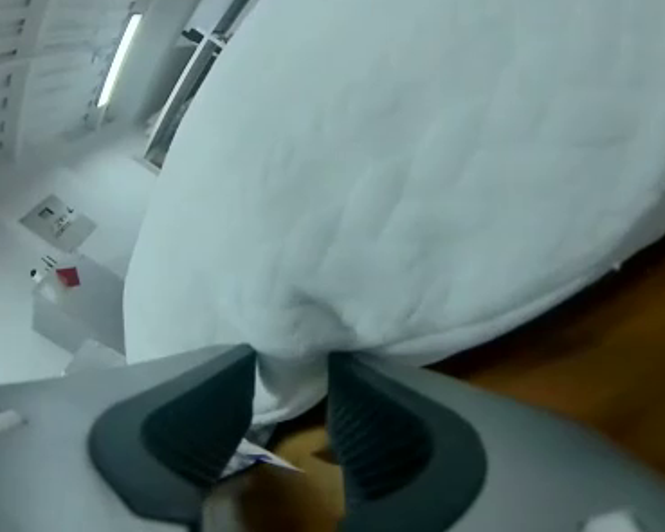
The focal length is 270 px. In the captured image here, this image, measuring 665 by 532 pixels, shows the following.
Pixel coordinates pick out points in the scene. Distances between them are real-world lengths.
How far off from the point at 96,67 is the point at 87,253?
246.3cm

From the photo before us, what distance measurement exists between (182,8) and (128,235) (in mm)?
3103

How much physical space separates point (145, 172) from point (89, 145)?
0.88m

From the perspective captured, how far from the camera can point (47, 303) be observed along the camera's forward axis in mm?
1233

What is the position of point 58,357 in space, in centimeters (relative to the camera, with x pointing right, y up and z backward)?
(-203.3, -81.9, -148.0)

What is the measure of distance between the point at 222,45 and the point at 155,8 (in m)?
1.35

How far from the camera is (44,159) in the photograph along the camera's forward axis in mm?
1862

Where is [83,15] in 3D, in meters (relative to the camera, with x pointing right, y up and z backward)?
(-2.367, 2.340, -1.264)

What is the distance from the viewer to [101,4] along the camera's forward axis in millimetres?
1359

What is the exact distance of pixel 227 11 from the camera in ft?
6.89

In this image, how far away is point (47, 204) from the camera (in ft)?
5.68

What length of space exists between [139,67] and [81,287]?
3373mm

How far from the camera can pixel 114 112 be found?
2.99 m

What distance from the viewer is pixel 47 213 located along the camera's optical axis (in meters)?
1.70

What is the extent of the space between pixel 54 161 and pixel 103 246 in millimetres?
1327

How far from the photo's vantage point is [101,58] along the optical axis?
6.643 feet

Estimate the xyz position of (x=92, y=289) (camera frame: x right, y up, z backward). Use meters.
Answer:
(-1.690, -0.240, -1.540)

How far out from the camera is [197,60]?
2414 mm
